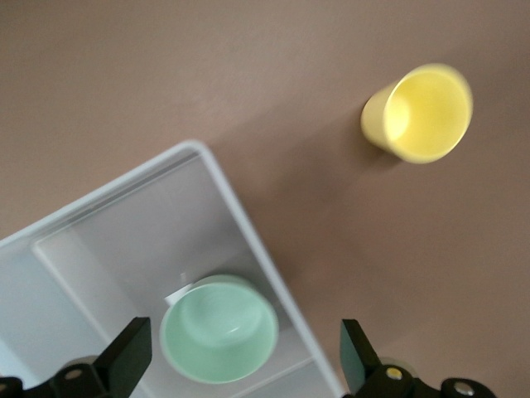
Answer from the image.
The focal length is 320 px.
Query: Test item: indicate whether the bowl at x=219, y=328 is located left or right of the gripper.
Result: left
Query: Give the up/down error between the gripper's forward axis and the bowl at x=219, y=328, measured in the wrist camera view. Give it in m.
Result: 0.111 meters down
